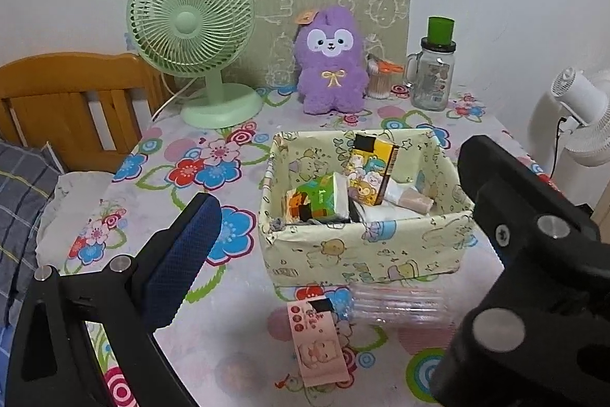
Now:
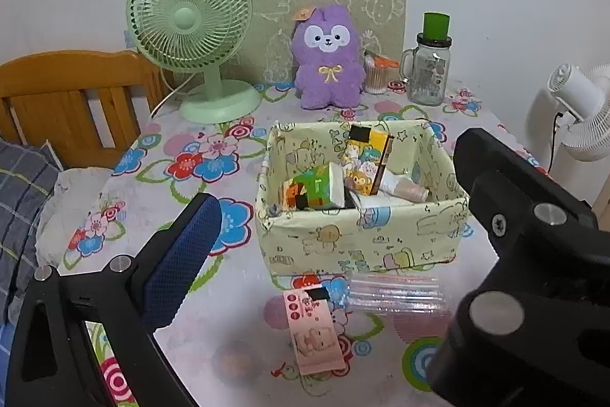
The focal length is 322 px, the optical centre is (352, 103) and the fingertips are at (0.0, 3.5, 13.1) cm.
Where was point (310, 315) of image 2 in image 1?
[314, 327]
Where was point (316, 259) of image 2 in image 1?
[320, 271]
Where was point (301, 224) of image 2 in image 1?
[305, 237]
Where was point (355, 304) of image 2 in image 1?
[360, 316]
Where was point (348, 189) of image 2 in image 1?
[352, 199]
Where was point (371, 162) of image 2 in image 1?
[376, 172]
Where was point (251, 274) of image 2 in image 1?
[254, 285]
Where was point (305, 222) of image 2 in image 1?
[310, 236]
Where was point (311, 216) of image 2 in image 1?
[316, 230]
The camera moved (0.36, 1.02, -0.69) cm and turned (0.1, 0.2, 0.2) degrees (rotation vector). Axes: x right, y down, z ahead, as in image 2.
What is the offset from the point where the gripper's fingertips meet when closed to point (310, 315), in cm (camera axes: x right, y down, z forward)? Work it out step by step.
Same point in image 1: (314, 327)
Lens distortion: too large to triangulate
Depth by eye: about 24.5 cm
Right of the camera: about -3.8 cm
Down from the camera: about 19.2 cm
From the fingertips = (right, down, depth) - fingertips = (-3.8, 19.2, 24.5) - (0.0, 3.5, 13.1) = (-3.8, 15.7, 11.4) cm
Would closing now pinch that exact spot? no
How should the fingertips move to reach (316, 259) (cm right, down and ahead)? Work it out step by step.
Same point in image 1: (320, 271)
Lens distortion: too large to triangulate
Depth by eye: about 27.4 cm
Right of the camera: about -3.3 cm
Down from the camera: about 14.4 cm
From the fingertips = (right, down, depth) - fingertips = (-3.3, 14.4, 27.4) - (0.0, 3.5, 13.1) = (-3.3, 10.9, 14.3) cm
Would closing now pinch that exact spot? no
